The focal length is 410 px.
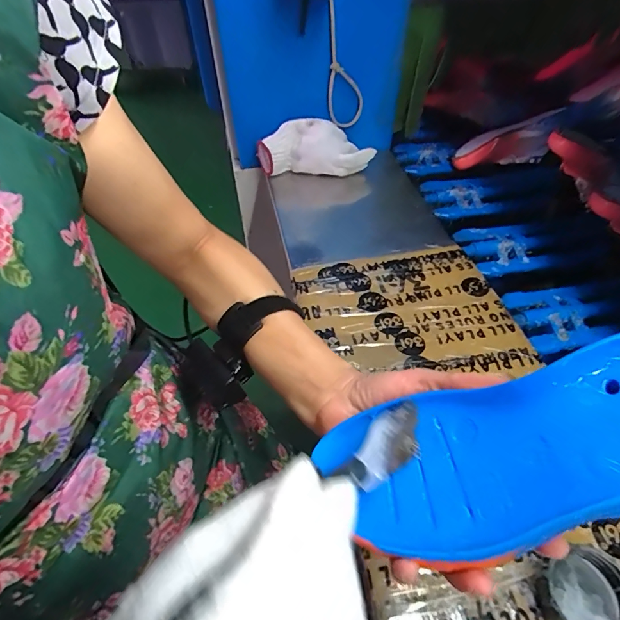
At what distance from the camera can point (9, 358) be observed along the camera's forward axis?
0.604ft

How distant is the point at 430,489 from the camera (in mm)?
235

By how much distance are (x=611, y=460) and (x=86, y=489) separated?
1.053 feet

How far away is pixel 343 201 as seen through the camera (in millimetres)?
675

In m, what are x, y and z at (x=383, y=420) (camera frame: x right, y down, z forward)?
(0.044, 0.066, 0.241)

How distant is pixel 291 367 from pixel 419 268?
0.955 ft

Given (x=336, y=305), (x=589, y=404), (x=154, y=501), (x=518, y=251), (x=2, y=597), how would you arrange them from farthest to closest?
(x=518, y=251) → (x=336, y=305) → (x=154, y=501) → (x=2, y=597) → (x=589, y=404)

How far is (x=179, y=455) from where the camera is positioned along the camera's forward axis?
0.36 meters

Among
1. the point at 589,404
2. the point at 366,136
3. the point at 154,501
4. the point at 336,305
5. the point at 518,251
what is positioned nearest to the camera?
the point at 589,404

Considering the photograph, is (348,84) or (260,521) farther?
(348,84)

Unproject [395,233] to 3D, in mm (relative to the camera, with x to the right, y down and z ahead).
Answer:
(126, -113, 598)

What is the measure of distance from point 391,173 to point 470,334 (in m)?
0.35

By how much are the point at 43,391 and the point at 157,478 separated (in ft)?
0.52

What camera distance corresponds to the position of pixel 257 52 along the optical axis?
23.30 inches

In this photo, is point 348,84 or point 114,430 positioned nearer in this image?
point 114,430

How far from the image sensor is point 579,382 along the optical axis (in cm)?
21.4

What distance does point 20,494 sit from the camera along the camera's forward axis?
0.706 feet

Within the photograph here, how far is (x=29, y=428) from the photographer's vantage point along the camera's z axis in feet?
0.67

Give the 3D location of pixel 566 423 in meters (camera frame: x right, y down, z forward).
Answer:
(0.132, 0.059, 0.209)

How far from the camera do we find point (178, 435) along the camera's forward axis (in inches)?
14.43

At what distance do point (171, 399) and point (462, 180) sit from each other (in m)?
0.61

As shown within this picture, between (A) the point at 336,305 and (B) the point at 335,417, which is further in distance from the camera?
(A) the point at 336,305

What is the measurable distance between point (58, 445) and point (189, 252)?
0.650ft
